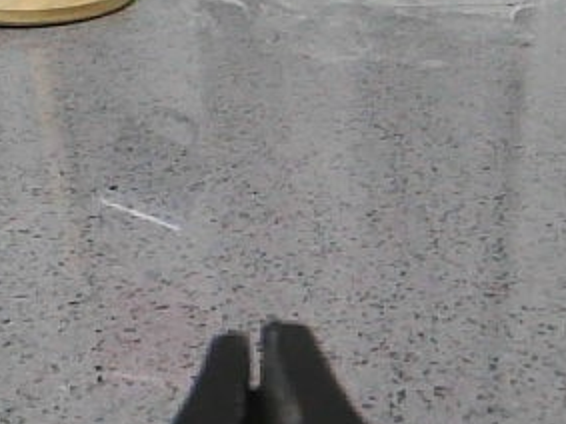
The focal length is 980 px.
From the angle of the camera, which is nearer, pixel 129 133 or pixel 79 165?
pixel 79 165

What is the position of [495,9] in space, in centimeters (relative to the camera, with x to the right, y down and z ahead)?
(12.9, -12.4, 59.6)

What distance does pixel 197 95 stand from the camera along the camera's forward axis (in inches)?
18.59

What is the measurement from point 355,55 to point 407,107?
7.7 centimetres

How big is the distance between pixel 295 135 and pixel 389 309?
0.456 feet

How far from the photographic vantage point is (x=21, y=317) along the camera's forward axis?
0.993ft

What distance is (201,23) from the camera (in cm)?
57.8

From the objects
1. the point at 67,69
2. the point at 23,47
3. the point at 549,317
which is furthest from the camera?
the point at 23,47

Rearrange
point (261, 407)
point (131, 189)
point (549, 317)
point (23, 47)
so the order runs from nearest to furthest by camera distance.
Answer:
point (261, 407)
point (549, 317)
point (131, 189)
point (23, 47)

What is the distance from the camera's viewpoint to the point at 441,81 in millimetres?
485

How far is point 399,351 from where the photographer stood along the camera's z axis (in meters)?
0.29

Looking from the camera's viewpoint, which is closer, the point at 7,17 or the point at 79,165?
the point at 79,165

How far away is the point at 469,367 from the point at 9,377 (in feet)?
0.42

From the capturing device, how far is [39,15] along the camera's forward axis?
1.875 feet

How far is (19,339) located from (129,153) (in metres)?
0.14

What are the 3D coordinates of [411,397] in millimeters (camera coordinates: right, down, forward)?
(34, 49, 268)

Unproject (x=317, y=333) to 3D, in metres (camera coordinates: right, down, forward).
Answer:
(0.010, 0.035, 0.294)

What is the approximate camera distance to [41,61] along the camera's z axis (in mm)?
521

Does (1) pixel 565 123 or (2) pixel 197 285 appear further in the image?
(1) pixel 565 123

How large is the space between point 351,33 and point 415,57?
53mm

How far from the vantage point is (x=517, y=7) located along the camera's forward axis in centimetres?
60.0

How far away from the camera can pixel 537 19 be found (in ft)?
1.90

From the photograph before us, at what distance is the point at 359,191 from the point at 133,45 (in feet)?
0.72
